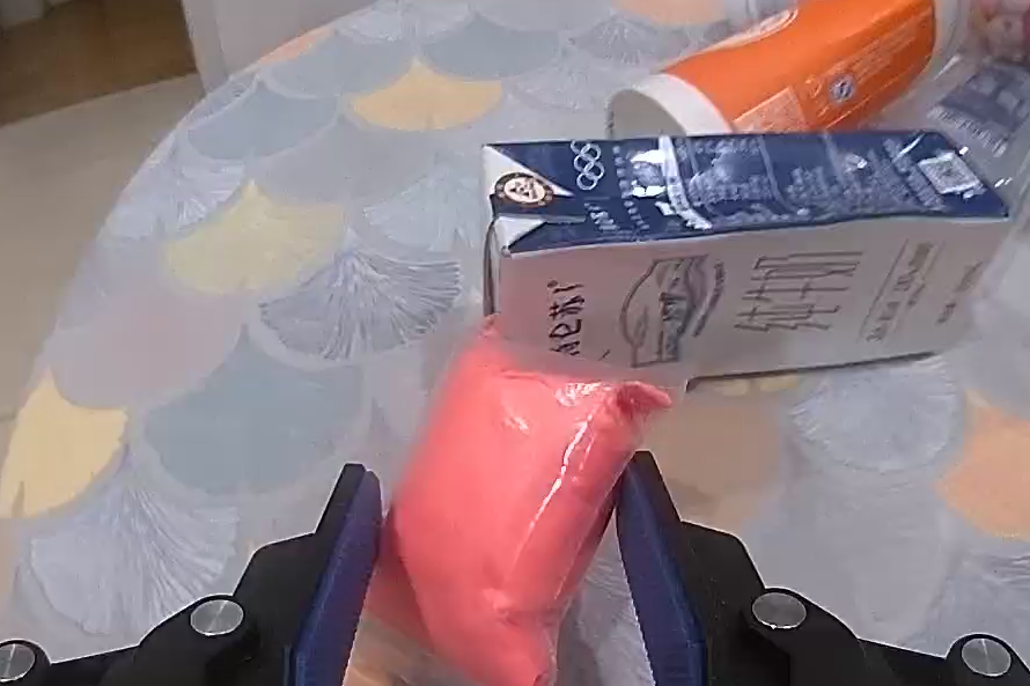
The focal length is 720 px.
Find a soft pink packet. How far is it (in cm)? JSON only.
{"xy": [498, 516], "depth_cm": 11.1}
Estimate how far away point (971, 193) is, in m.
0.156
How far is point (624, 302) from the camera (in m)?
0.157
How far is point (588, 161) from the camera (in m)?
0.160
